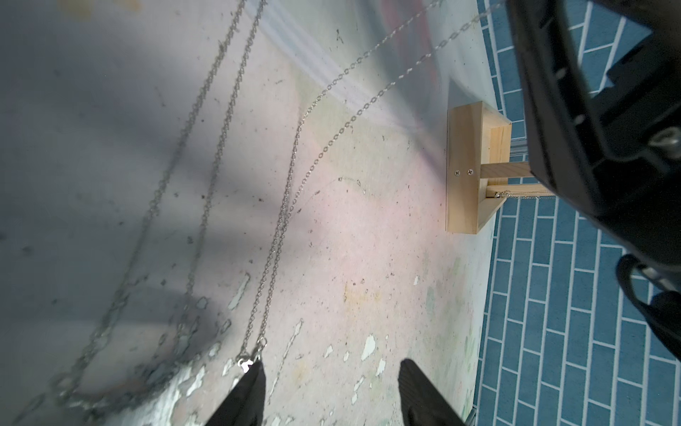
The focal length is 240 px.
[request] whether the spot at pixel (140, 315) is farther from the viewer than the spot at pixel (515, 265)
(A) Yes
(B) No
[reply] B
[request] Checking: how far is the spot at pixel (148, 356) from my camera right now?
(A) 26 cm
(B) 15 cm
(C) 5 cm
(D) 8 cm
[reply] D
[request] Compute the depth of the spot at pixel (261, 211) in camera coordinates.
(A) 7 cm
(B) 11 cm
[reply] B
[request] What's the distance from my viewpoint to the spot at pixel (164, 67)?
(A) 4 cm
(B) 8 cm
(C) 2 cm
[reply] B
[request] How far does the spot at pixel (66, 53) lie from the point of view of this shot?
(A) 14 cm
(B) 7 cm
[reply] B
[request] Distance of the spot at pixel (194, 194) from camera < 22 cm?
(A) No
(B) Yes
[reply] B
[request] What's the as-the-crow-flies distance from the spot at pixel (515, 265) to the spot at pixel (140, 315)?
(A) 84 cm
(B) 175 cm
[reply] A
